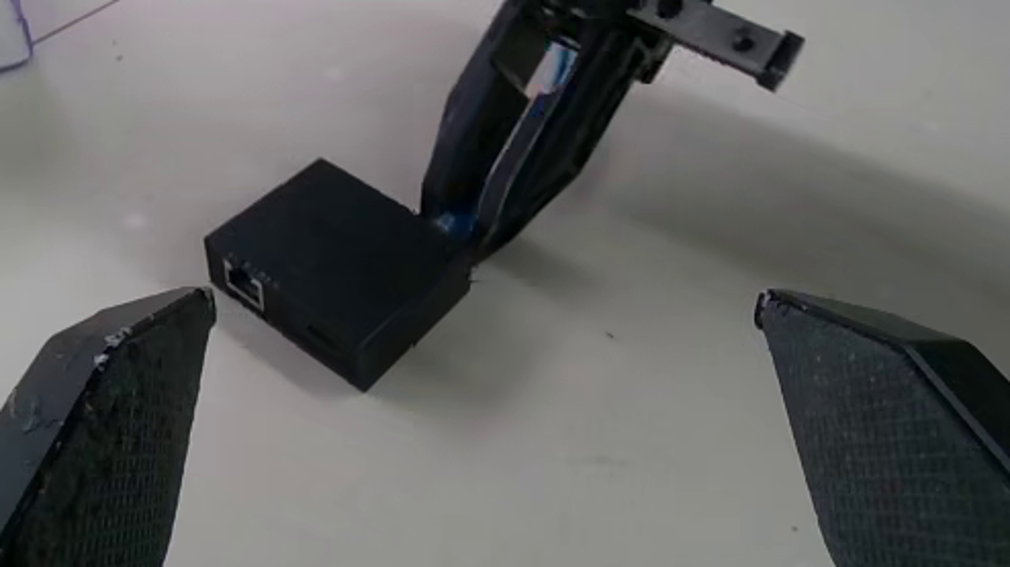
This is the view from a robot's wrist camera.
### Measure the width of the box from the image.
(1) 0.057 meters (2) 0.036 meters (3) 0.090 meters
1

### Tell me the distance from the viewpoint to the box.
(1) 0.326 meters (2) 0.201 meters (3) 0.528 meters
2

